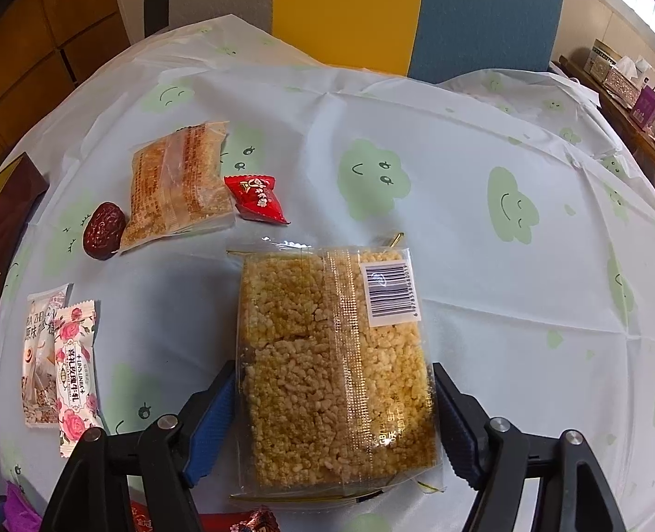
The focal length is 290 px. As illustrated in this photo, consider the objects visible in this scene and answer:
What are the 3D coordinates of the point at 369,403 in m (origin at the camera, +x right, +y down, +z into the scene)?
(0.014, 0.045, 0.085)

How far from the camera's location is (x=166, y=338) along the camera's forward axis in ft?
0.378

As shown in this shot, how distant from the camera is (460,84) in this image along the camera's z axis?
53.6 cm

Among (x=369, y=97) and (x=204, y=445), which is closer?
(x=204, y=445)

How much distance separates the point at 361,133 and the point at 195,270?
0.456ft

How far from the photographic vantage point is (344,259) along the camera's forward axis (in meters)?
0.110

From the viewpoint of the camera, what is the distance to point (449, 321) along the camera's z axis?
123 millimetres

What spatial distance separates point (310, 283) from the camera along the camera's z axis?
10.6cm

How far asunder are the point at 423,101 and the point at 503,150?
80mm

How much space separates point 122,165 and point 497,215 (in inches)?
10.54

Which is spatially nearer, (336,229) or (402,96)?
(336,229)

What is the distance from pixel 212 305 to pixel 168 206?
0.197ft

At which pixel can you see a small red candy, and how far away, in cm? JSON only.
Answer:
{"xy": [257, 199], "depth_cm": 14.1}

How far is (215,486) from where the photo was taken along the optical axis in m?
0.085

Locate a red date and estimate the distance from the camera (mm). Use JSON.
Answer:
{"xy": [104, 236], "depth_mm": 123}

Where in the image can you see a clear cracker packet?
(178,183)

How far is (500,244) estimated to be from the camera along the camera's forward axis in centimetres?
14.4

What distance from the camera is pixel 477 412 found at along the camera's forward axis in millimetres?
73

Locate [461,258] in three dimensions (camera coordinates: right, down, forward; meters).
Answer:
(0.071, -0.005, 0.139)

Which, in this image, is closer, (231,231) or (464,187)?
(231,231)
